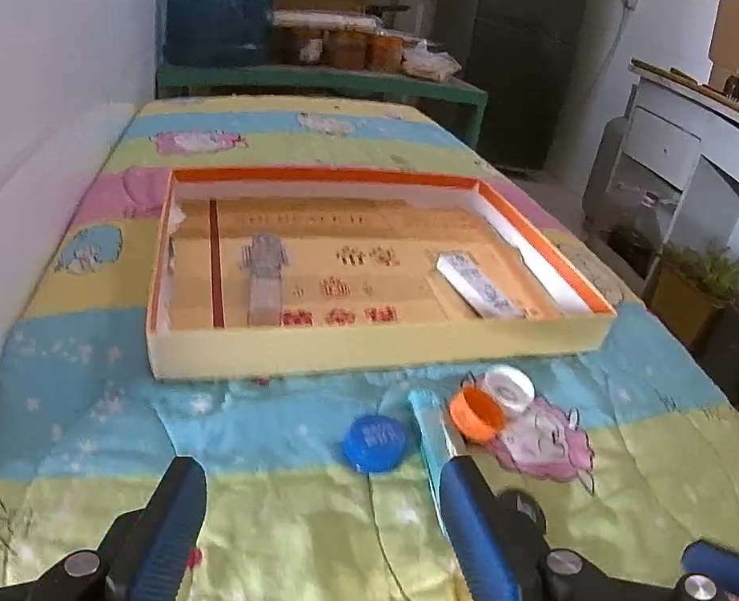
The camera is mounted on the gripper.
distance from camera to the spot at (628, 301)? ~40.4 centimeters
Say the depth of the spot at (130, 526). ~8.0 centimeters
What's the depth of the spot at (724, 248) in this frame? ~134.1 centimeters
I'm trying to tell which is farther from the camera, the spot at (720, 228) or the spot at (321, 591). The spot at (720, 228)
